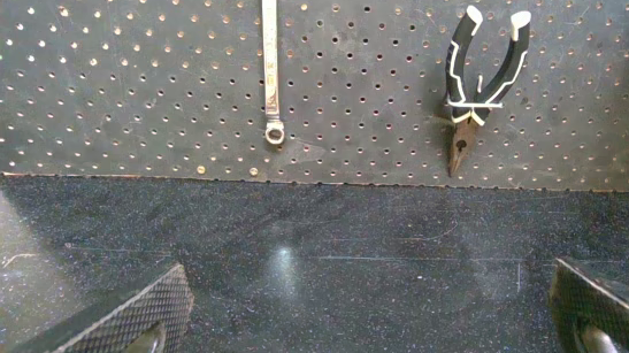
How far does the hand have to reach forward to get level with the wrench at pixel <270, 44> in cm? Reply in plain English. -> 24.8 cm in the pointing direction.
sideways + vertical offset from gripper axis to the wrench at pixel <270, 44>
I need it in cm. Reply in plain English. -> Adjust 9.2 cm to the left and 1.1 cm up.
